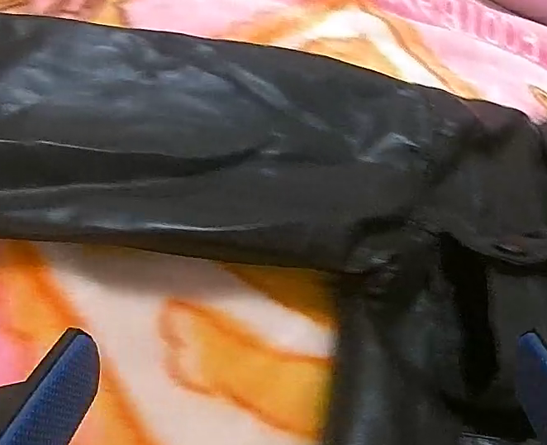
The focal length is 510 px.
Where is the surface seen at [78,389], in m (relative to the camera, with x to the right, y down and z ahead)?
(-0.044, 0.038, 0.106)

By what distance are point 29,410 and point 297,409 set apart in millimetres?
126

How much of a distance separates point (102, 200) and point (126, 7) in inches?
7.73

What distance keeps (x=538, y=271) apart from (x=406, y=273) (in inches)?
2.75

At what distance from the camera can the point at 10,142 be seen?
196 millimetres

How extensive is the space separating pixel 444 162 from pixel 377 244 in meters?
0.099

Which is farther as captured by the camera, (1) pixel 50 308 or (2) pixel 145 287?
(2) pixel 145 287

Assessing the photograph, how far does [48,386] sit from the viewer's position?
9.2 centimetres

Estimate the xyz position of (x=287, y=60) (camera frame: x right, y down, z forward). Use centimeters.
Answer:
(0.8, -10.2, 31.0)

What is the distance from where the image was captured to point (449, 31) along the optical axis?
48.7cm

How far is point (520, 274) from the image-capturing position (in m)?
0.224

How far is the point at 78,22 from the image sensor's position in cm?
27.0

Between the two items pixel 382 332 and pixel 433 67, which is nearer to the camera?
pixel 382 332

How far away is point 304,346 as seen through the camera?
210mm

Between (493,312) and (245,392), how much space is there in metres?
0.111

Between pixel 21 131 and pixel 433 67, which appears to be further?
pixel 433 67

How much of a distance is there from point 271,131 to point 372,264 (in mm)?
91

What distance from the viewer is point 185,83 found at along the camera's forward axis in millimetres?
266

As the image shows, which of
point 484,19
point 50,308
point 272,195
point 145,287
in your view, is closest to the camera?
point 50,308

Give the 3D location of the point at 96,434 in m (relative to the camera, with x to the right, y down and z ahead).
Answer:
(-0.061, 0.072, 0.156)

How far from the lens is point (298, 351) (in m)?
0.208

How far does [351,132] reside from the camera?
0.924 ft

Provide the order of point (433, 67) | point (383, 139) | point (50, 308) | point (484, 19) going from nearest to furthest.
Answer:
1. point (50, 308)
2. point (383, 139)
3. point (433, 67)
4. point (484, 19)
